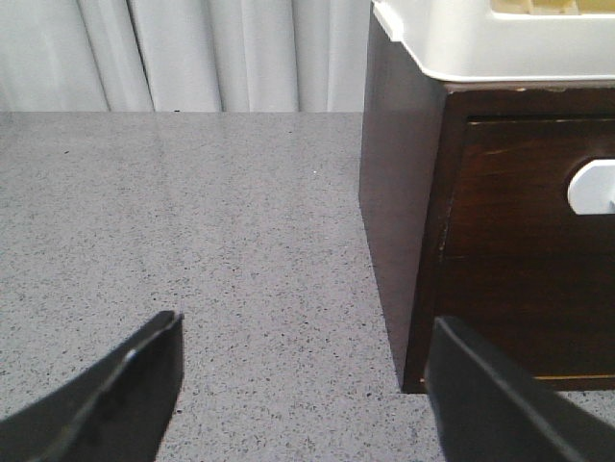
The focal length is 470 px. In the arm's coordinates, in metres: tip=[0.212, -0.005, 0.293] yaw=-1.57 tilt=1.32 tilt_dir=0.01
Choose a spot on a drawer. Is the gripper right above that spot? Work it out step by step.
Drawer: pixel (511, 209)
Going straight down, the gripper lands: below the picture
Gap right in the picture: about 0.104 m
Gap up in the picture: about 0.123 m
Picture right, in the arm's axes = (cos(yaw), sin(yaw)) = (cos(-1.57), sin(-1.57)) = (0.001, -1.000)
Picture up, in the arm's axes = (-sin(yaw), cos(yaw)) = (1.000, 0.001)
Move = gap right * picture right + gap up * picture up = 0.104 * (0.001, -1.000) + 0.123 * (1.000, 0.001) = (0.123, -0.104) m
Target = tip + move = (0.212, -0.005) + (0.123, -0.104) = (0.335, -0.109) m
Distance to move = sqrt(0.123^2 + (-0.104)^2) = 0.161 m
Lined up (within 0.02 m)? 0.161 >= 0.02, so no
